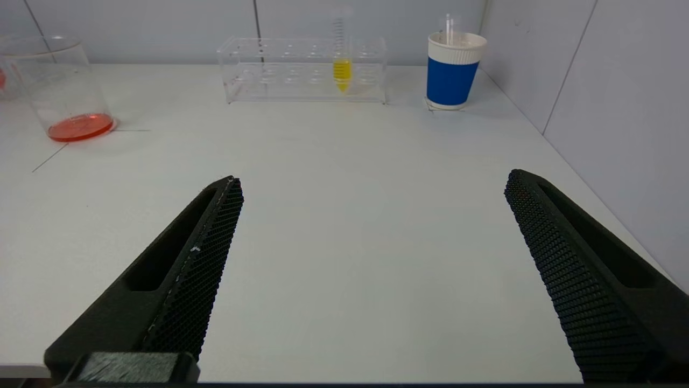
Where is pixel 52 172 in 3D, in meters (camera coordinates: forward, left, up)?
(0.376, 0.319, 0.029)

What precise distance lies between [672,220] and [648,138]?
0.235ft

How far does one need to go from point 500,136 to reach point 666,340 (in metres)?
0.423

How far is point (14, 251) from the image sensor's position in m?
0.286

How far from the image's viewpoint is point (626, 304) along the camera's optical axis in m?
0.070

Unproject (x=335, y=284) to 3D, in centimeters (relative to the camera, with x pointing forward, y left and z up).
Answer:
(26.4, 0.9, -6.5)

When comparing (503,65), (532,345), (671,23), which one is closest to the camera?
(532,345)

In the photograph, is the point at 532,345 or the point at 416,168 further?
the point at 416,168

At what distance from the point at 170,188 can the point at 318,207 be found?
0.504ft

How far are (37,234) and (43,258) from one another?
3.7 cm

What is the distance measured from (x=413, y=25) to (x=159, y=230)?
55.1cm

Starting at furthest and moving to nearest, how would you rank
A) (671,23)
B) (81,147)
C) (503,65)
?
(503,65), (81,147), (671,23)

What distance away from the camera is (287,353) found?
0.725ft

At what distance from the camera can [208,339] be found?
0.227 metres

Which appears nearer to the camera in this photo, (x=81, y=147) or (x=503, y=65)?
(x=81, y=147)

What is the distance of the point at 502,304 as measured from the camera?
0.251 metres

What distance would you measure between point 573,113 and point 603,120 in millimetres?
49

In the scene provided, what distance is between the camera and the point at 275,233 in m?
0.306

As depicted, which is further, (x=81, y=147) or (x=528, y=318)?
(x=81, y=147)

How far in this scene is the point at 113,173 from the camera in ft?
1.230

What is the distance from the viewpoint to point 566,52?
0.402 metres

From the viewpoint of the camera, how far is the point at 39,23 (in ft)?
2.049

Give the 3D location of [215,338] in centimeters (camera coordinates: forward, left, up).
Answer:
(22.8, 8.6, -9.1)
